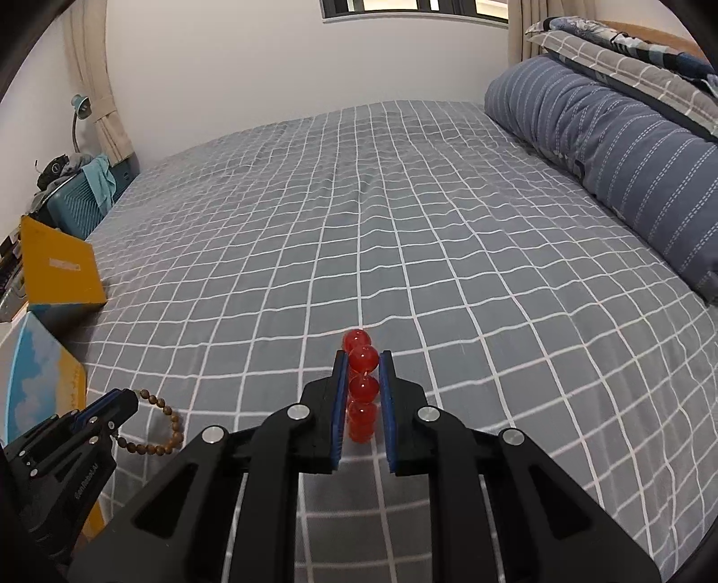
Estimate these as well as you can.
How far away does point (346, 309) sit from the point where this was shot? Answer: 254 mm.
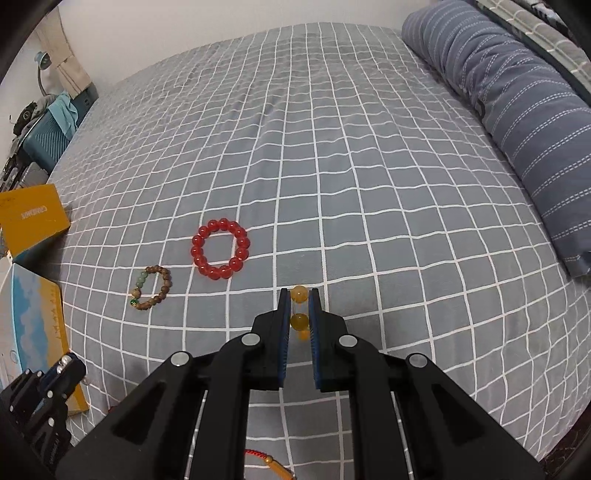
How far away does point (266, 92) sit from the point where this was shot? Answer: 429 mm.
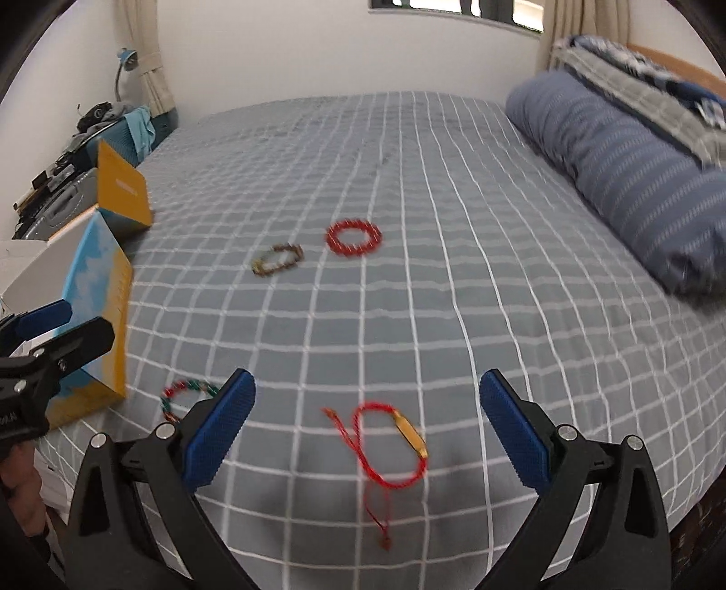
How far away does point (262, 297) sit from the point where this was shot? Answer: 283 mm.
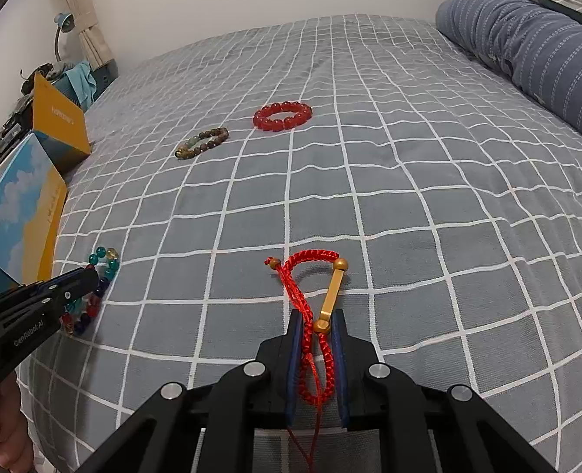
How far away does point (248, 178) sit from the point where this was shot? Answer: 222 mm.
